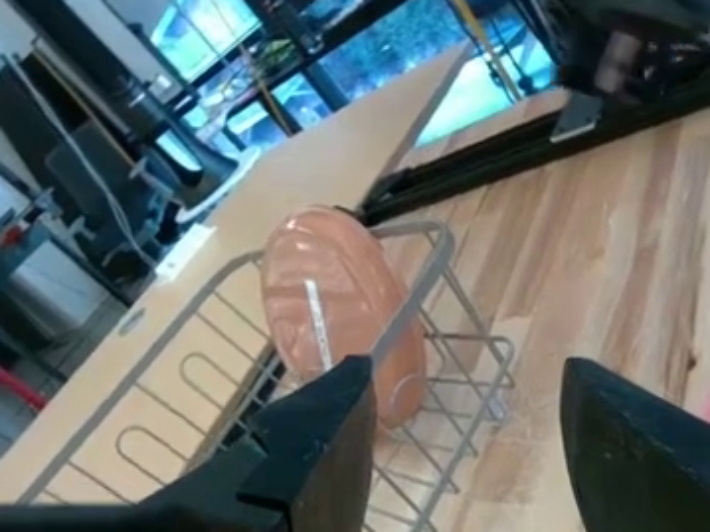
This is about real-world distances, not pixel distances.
[INFO] the spot at (210, 171) to the spot at (663, 34) dist: 2266 mm.
[INFO] viewer distance to the spot at (663, 34): 288 mm.
[INFO] camera depth of the spot at (210, 171): 2437 mm.
[INFO] est. distance the spot at (517, 501) to the spot at (355, 194): 692 mm.
